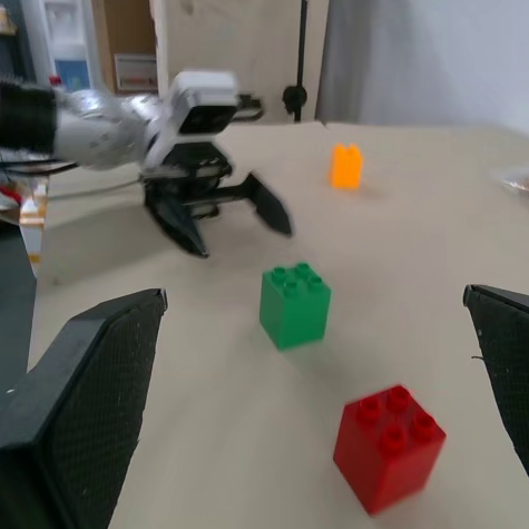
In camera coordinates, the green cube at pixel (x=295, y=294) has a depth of 252 millimeters.
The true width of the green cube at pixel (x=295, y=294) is 43 millimeters.
